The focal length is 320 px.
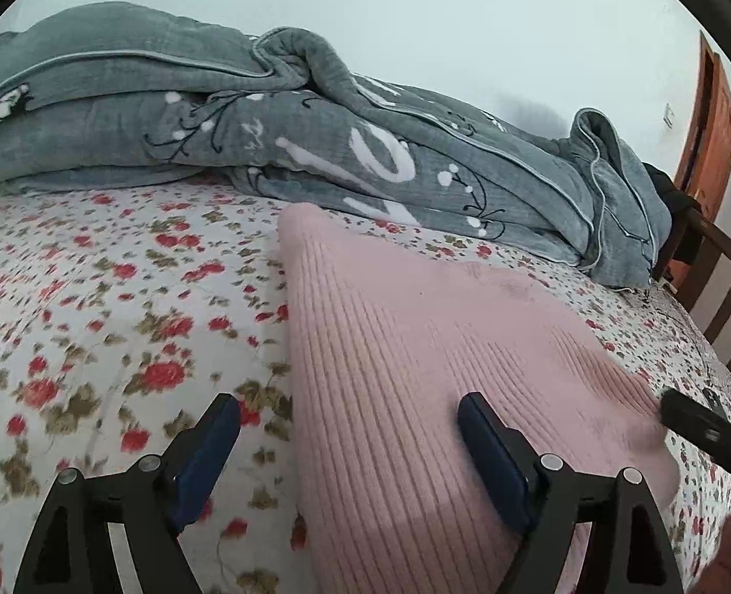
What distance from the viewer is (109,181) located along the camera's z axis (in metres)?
0.287

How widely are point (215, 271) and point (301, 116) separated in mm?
212

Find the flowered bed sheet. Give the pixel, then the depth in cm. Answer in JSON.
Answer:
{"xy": [94, 316], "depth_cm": 14.2}

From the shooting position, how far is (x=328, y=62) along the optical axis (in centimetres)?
33.2

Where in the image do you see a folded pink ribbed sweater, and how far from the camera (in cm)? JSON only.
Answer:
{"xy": [431, 342], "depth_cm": 13.9}

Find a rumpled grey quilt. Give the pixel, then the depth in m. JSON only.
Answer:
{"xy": [301, 134], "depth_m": 0.320}

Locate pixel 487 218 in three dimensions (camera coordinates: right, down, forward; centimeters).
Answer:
(18.4, -11.9, 44.8)

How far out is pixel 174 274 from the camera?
0.204m

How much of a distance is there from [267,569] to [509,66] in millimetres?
960

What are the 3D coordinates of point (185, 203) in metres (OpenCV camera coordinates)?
(-0.197, -0.106, 0.303)

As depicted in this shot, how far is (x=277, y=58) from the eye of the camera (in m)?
0.326

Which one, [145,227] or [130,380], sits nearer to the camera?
[130,380]

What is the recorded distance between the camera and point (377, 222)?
1.257 ft

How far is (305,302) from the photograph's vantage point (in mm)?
140

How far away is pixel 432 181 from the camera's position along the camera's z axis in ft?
1.278

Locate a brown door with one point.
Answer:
(711,124)

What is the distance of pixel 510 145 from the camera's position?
440mm

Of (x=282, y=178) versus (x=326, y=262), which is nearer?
(x=326, y=262)

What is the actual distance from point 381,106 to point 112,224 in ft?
1.160

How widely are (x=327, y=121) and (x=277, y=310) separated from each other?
0.806ft
